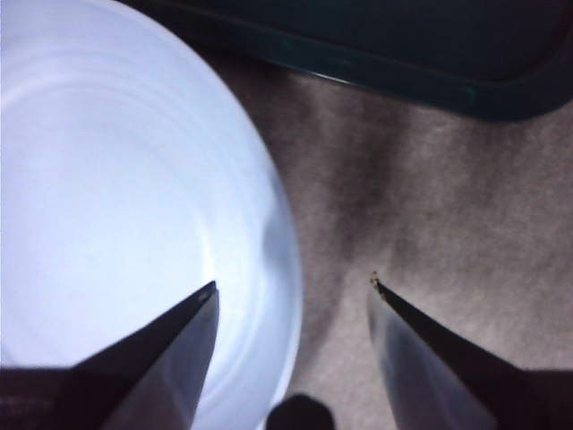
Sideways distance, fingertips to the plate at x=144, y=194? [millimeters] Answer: left 61 millimeters
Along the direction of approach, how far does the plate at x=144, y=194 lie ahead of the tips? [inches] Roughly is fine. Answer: approximately 2 inches
